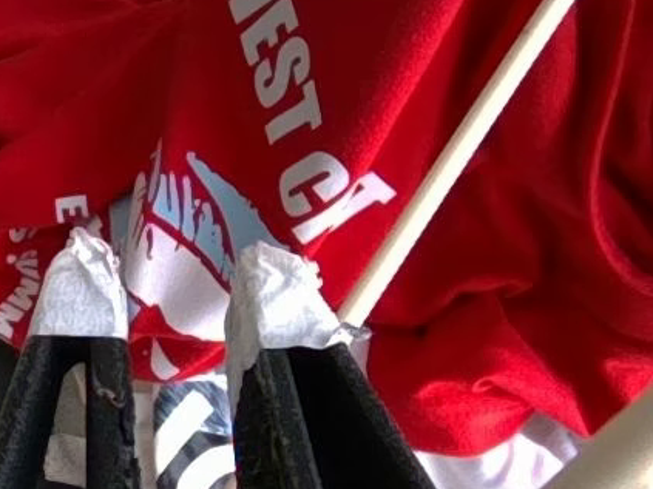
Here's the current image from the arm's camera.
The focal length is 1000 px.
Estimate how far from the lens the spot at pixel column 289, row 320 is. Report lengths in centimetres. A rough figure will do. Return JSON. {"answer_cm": 10}
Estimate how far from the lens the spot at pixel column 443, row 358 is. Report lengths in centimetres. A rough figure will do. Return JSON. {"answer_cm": 35}
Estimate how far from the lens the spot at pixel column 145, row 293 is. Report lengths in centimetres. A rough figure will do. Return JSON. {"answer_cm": 33}
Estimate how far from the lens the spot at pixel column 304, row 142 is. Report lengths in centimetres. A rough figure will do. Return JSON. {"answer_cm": 28}
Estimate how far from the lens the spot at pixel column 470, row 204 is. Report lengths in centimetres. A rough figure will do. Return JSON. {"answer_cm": 34}
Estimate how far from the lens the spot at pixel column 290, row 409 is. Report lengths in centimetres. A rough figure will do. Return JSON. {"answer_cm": 9}
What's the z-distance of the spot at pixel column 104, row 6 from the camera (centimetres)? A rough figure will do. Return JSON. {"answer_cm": 37}
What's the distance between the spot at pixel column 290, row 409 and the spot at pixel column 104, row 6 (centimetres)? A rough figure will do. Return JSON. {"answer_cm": 31}
